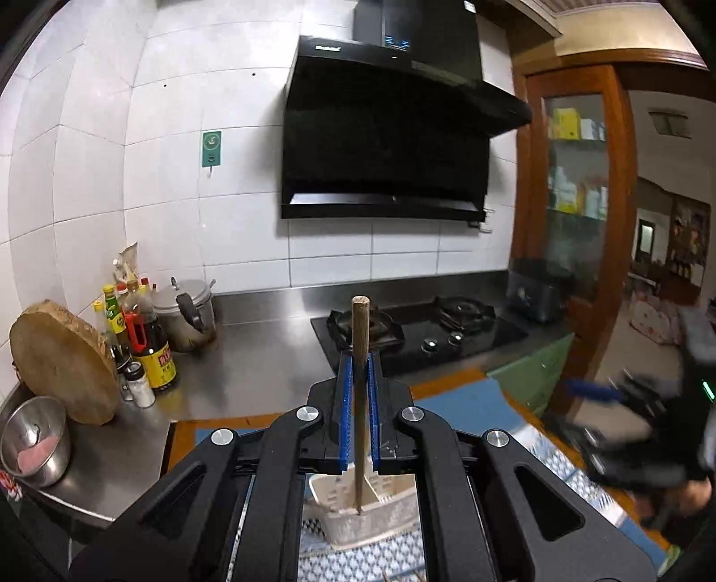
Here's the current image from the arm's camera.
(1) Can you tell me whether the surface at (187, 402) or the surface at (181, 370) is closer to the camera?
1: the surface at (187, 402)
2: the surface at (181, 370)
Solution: 1
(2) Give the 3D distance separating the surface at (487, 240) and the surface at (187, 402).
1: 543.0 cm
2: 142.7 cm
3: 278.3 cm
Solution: 2
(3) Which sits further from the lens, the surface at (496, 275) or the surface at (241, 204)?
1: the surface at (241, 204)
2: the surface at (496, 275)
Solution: 2
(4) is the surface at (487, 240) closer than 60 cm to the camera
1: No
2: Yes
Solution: 1
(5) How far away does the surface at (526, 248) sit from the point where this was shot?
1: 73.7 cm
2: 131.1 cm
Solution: 2
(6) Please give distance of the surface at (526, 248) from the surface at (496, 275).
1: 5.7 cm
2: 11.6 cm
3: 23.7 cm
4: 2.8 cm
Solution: 3
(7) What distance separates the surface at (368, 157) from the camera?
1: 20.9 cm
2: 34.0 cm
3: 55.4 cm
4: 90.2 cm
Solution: 4
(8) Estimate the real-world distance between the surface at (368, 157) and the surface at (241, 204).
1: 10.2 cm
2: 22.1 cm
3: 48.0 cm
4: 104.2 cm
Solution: 3
